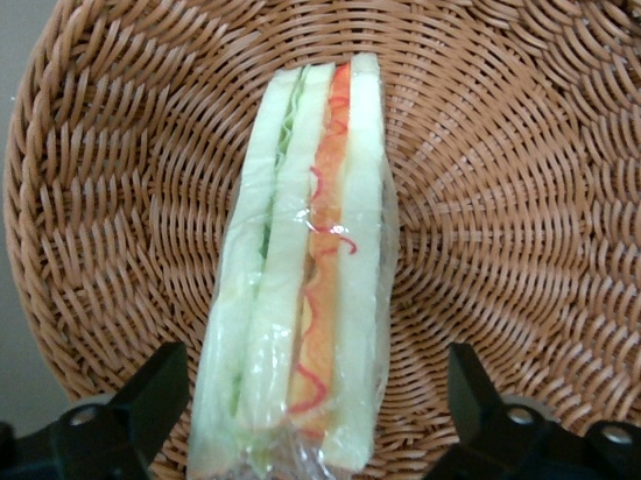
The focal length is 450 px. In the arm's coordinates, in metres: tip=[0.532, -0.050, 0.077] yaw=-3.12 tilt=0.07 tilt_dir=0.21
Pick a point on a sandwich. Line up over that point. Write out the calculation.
Sandwich: pixel (312, 305)
Going straight down, the gripper lands at: (321, 351)
Error right in the image ≈ 0.003 m
Error up in the image ≈ 0.030 m
Image right, in the arm's axes = (cos(yaw), sin(yaw)) = (cos(-3.12), sin(-3.12)) = (-1.000, -0.022)
Image up, in the arm's axes = (-sin(yaw), cos(yaw)) = (0.022, -1.000)
Move = error right × image right + error up × image up = 0.003 × (-1.000, -0.022) + 0.030 × (0.022, -1.000) = (-0.002, -0.030) m
Target = tip + move = (0.532, -0.050) + (-0.002, -0.030) = (0.530, -0.080) m
Length of the move = √((-0.002)² + (-0.030)²) = 0.030 m
Lined up to begin with (within 0.02 m)? 0.030 ≥ 0.02, so no
